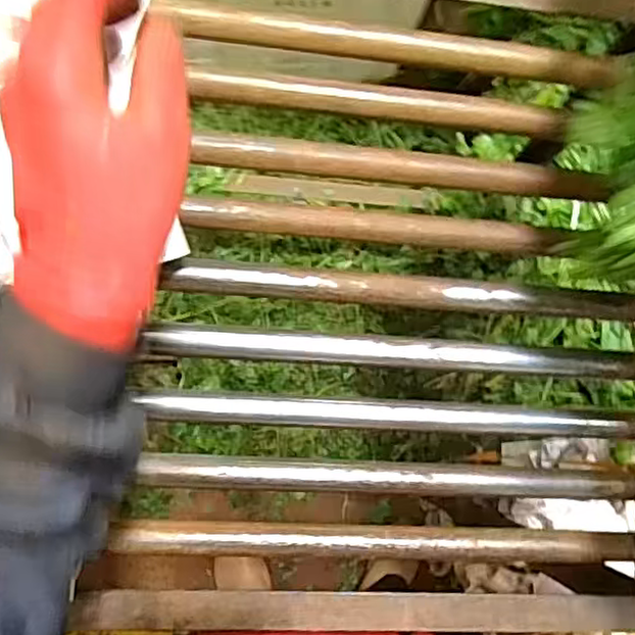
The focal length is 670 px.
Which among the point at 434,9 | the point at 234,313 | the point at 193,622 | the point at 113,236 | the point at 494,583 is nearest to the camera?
the point at 113,236

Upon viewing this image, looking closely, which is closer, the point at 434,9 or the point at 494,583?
the point at 494,583

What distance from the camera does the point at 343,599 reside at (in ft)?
1.511

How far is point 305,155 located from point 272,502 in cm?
89.8

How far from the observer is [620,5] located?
526 millimetres

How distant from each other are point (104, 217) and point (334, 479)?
28.6cm

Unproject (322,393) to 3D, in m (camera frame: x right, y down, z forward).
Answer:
(0.009, 0.142, 1.226)

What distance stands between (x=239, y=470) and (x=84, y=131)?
0.953 ft

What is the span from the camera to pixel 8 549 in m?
0.249

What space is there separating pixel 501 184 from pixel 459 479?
0.228 m

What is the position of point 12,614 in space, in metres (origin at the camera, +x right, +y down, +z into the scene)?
(-0.115, 0.113, 0.253)

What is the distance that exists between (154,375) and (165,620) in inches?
30.81

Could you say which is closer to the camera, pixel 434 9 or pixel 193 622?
pixel 193 622

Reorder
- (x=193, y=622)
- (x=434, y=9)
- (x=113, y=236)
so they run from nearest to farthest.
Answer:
(x=113, y=236) → (x=193, y=622) → (x=434, y=9)

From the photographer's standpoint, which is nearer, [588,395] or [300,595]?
[300,595]

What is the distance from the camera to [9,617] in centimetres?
25.2

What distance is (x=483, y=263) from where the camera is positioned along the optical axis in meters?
0.942

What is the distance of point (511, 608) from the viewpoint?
47.0cm

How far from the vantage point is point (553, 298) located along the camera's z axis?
50.8cm

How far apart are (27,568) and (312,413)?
26.2 cm

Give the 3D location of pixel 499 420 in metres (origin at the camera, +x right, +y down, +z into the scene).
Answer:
(0.139, 0.078, 0.496)

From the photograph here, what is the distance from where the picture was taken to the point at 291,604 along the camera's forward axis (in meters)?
0.463

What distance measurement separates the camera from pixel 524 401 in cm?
88.4
